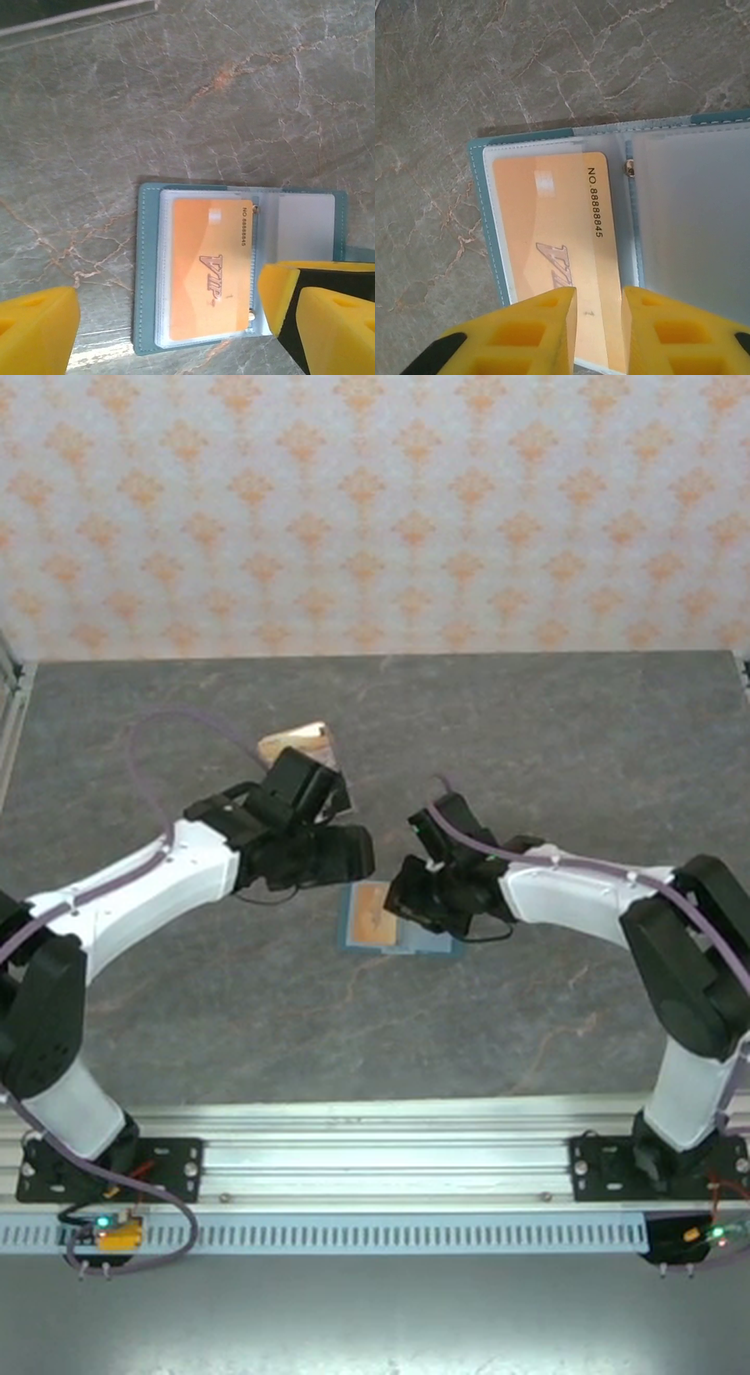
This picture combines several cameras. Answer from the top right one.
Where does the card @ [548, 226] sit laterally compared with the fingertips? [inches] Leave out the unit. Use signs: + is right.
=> -0.8
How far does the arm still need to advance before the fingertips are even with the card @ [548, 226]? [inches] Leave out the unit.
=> 1.2
